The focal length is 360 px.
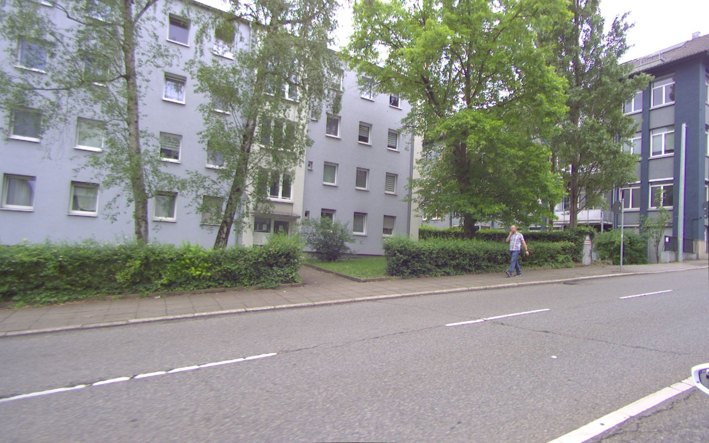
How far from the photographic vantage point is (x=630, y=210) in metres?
28.5

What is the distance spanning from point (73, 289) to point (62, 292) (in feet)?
0.64

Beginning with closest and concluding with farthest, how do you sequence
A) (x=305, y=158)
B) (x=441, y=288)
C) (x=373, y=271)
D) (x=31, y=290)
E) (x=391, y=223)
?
1. (x=31, y=290)
2. (x=441, y=288)
3. (x=373, y=271)
4. (x=305, y=158)
5. (x=391, y=223)

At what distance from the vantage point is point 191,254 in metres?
9.09

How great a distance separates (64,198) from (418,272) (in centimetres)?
1491

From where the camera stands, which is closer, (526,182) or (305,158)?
(526,182)

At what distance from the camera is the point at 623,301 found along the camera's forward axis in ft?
27.4

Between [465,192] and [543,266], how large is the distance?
4.85 metres

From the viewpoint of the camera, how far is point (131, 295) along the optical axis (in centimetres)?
845

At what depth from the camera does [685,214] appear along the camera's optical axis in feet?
83.6

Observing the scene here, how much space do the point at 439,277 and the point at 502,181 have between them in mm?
5165

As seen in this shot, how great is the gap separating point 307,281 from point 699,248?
29.2 m

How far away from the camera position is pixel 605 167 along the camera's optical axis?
19124 mm

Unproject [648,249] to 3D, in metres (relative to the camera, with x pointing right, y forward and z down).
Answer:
(21.93, 27.40, 1.81)

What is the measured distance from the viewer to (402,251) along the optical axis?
1235 centimetres

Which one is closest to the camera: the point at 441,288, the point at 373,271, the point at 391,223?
the point at 441,288

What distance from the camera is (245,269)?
977cm

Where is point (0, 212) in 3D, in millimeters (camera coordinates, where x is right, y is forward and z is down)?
(-13989, 14246, -421)

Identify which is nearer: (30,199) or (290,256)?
(290,256)

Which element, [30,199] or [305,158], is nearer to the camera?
[30,199]

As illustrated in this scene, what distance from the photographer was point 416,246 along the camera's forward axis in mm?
12503

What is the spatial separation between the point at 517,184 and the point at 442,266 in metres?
4.50

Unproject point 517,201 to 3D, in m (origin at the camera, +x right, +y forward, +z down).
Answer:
(6.87, 15.60, -0.94)
